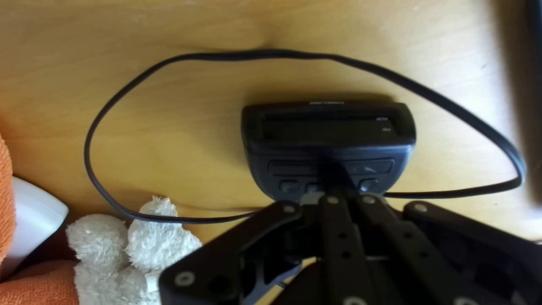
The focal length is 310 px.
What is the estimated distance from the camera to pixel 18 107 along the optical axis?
191 millimetres

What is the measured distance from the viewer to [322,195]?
0.130 metres

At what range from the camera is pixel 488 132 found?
12.3 cm

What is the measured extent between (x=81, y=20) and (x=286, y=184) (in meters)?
0.141

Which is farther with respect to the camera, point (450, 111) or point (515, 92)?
point (515, 92)

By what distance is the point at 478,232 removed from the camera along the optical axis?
104 mm

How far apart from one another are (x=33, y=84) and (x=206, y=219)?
0.451 feet

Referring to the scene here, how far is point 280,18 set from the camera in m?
0.166

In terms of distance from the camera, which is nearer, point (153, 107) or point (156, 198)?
point (153, 107)

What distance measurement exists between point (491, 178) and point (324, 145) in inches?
6.00

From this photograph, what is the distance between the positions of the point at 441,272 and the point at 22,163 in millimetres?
255

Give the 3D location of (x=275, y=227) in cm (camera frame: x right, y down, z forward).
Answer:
(0.1, 2.6, 10.7)

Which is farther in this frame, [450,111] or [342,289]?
[450,111]

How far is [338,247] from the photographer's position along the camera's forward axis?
0.091 metres

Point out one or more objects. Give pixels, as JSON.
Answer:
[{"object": "thin black cord", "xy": [253, 54]}]

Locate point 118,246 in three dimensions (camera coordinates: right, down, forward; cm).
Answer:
(-11.0, 6.6, 22.2)

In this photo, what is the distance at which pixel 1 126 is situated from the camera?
7.77 inches

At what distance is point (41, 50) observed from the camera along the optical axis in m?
0.172
